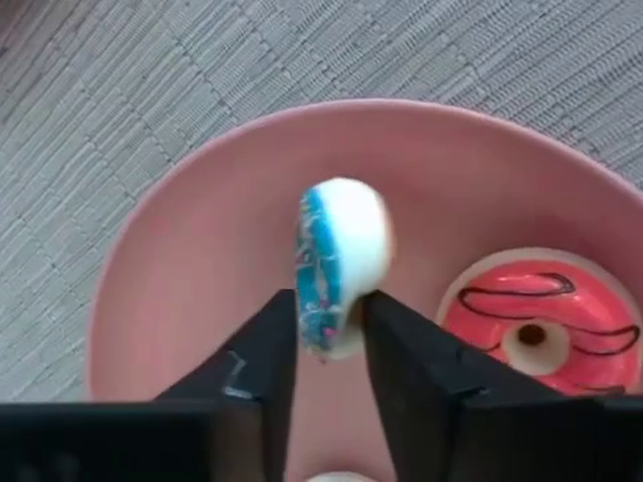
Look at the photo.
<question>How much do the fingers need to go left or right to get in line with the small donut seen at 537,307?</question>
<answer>5.0 cm right</answer>
